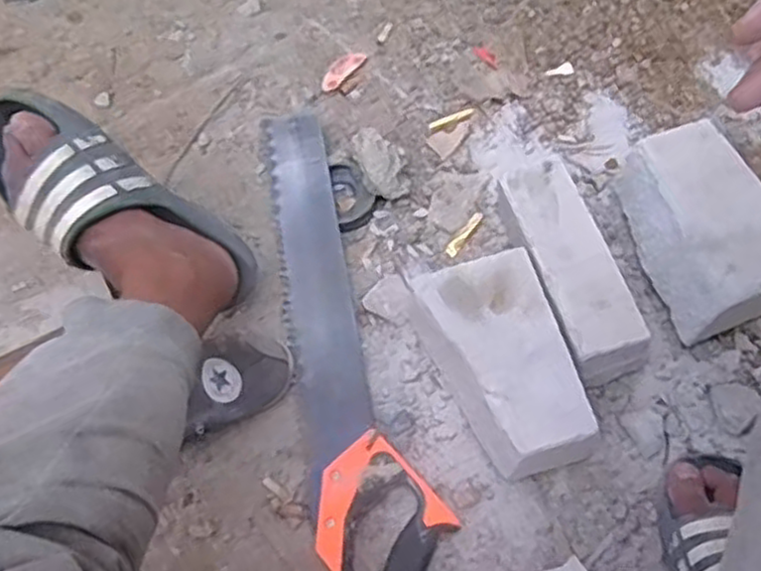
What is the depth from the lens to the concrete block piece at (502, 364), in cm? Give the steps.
Edges: (457, 264), (547, 471)
True span across the view ~ 21.3 cm
Apparent span = sqrt((547 - 457)**2 + (471 - 264)**2) = 226 px
Focal length ~ 740 px
Depth = focal length * true span / apparent span = 740 * 21.3 / 226 = 69.7 cm
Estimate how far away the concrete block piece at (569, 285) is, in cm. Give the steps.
Edges: (519, 167), (624, 375)
True span across the view ~ 23.2 cm
Apparent span = sqrt((624 - 519)**2 + (375 - 167)**2) = 233 px
Depth = focal length * true span / apparent span = 740 * 23.2 / 233 = 73.7 cm
